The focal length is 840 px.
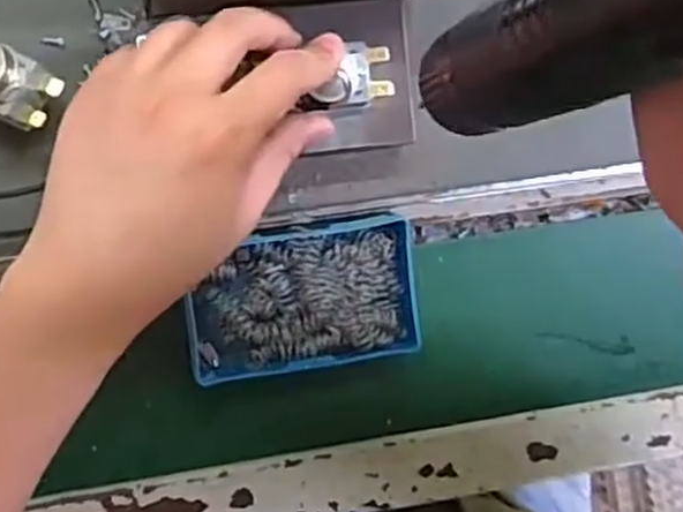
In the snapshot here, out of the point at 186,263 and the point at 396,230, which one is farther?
the point at 396,230

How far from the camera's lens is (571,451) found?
0.476 m

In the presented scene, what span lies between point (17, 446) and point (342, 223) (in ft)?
0.601

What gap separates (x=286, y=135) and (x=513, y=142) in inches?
4.49

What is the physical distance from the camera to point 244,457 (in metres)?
0.436

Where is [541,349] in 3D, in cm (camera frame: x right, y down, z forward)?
(11.0, 5.2, 47.4)

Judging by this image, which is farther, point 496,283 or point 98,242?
point 496,283

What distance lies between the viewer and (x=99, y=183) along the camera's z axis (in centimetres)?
30.8

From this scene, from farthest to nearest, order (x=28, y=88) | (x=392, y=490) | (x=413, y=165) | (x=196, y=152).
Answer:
(x=392, y=490) → (x=413, y=165) → (x=28, y=88) → (x=196, y=152)

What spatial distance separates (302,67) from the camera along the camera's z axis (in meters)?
0.324

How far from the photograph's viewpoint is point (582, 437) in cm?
47.5

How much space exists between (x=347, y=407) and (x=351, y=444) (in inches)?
0.76

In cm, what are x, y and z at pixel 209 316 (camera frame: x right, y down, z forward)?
(-6.5, 3.0, 41.0)

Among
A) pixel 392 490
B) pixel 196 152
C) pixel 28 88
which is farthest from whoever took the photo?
pixel 392 490

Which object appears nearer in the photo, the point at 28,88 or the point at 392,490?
the point at 28,88

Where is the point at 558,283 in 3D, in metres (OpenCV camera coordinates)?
(0.118, 0.015, 0.465)

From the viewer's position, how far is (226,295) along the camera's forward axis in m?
0.411

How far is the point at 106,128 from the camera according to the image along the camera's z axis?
311mm

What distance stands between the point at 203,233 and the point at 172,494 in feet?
0.584

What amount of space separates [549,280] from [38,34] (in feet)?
0.954

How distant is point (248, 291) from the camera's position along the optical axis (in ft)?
1.350

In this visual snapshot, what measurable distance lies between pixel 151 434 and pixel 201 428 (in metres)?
0.026

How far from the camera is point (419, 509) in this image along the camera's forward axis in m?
0.474
